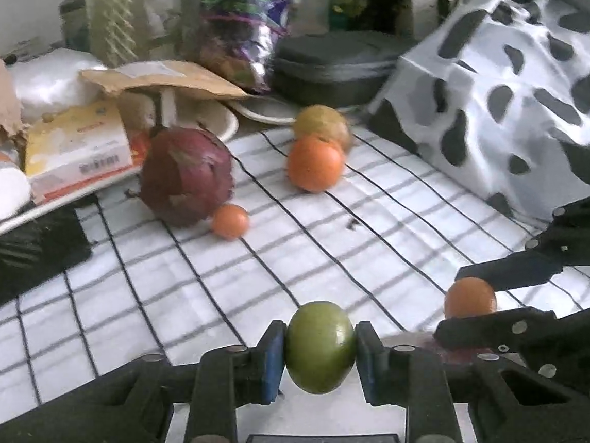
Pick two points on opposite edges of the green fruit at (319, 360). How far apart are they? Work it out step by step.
Physical span ≈ 3.6 cm
Opposite edges: (319, 301), (319, 393)
Span in the image = 393 − 301 = 92 px
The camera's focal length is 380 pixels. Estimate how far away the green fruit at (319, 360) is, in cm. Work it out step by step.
Depth = focal length × physical span ÷ span in the image = 380 × 3.6 ÷ 92 = 14.9 cm
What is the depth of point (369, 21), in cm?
55.4
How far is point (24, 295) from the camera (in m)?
0.226
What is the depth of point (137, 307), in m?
0.238
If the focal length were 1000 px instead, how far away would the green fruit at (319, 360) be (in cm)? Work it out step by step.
Depth = focal length × physical span ÷ span in the image = 1000 × 3.6 ÷ 92 = 39.1 cm
